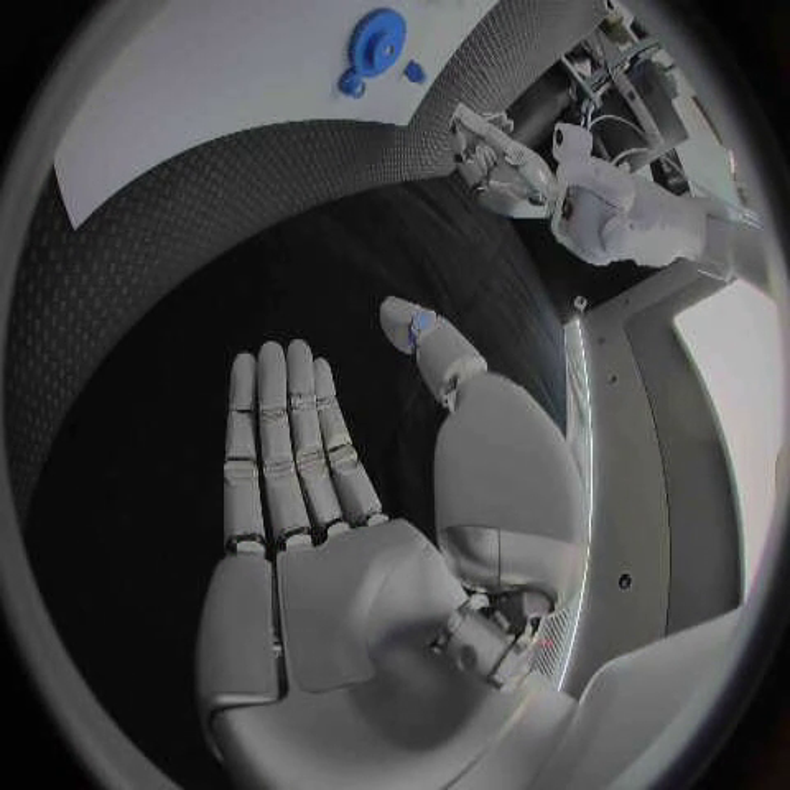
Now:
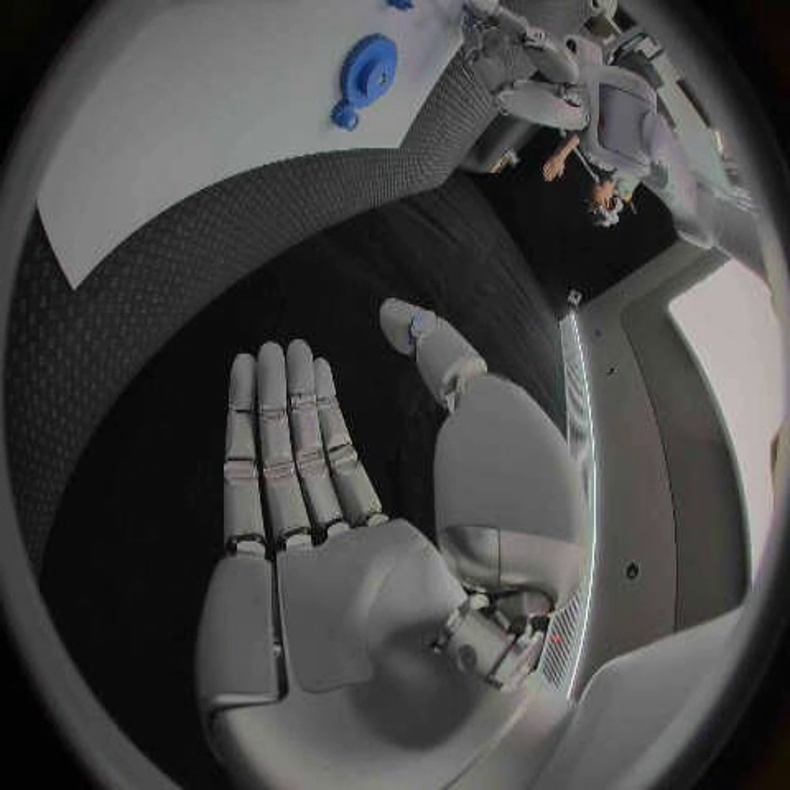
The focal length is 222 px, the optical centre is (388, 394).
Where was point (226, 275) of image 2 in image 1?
[225, 236]
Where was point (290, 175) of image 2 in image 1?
[294, 139]
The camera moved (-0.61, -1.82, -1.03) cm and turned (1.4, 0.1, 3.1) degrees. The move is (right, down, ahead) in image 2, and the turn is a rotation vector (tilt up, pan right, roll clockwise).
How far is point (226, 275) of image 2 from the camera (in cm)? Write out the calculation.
Match in image 1: (225, 236)
Lens distortion: too large to triangulate
Depth by eye ≈ 18.8 cm
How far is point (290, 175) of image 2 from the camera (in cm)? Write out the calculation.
Match in image 1: (294, 139)
Lens distortion: too large to triangulate
Depth by eye ≈ 16.8 cm
